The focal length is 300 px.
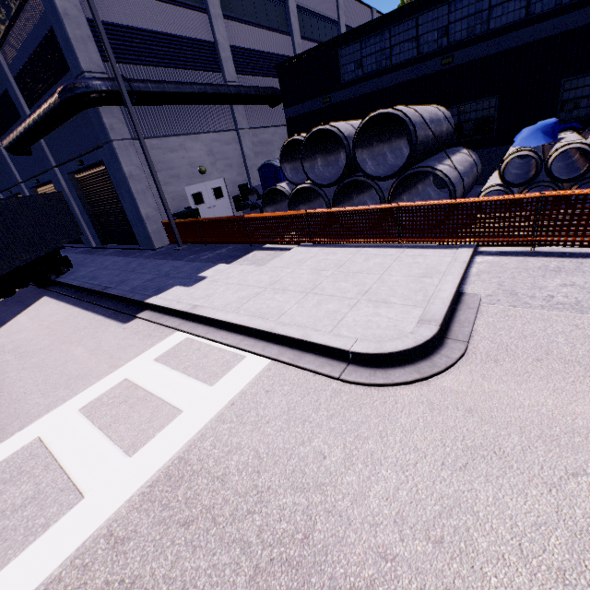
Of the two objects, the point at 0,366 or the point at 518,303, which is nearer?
the point at 518,303

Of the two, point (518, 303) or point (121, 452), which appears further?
point (518, 303)

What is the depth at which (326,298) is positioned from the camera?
6289 mm

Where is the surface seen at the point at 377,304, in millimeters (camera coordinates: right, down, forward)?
(1577, 185, 5637)

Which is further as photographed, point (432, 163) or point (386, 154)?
point (386, 154)

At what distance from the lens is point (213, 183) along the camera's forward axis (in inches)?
704

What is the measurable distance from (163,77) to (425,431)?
18.7m

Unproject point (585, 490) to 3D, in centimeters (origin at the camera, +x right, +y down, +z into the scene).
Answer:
(256, 172, 259)

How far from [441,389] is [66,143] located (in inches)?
820

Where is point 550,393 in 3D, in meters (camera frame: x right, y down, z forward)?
(3.05, 1.17, 3.52)

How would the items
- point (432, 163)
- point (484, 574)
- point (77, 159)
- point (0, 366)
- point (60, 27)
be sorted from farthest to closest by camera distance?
point (77, 159) > point (60, 27) > point (432, 163) > point (0, 366) > point (484, 574)

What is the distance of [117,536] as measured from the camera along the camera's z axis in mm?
3012

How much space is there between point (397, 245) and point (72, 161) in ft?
60.3

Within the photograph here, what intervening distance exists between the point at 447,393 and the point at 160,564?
3.60 meters

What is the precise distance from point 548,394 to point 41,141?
24.6m

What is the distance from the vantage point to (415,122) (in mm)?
8633

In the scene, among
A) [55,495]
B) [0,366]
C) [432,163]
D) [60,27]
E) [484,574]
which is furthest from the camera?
[60,27]

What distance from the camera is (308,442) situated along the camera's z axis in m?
3.55

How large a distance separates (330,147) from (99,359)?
11.1m

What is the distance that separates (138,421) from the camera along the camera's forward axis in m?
4.43

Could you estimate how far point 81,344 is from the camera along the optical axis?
7.20 meters

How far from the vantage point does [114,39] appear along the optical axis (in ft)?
42.4

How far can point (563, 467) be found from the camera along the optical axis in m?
2.79
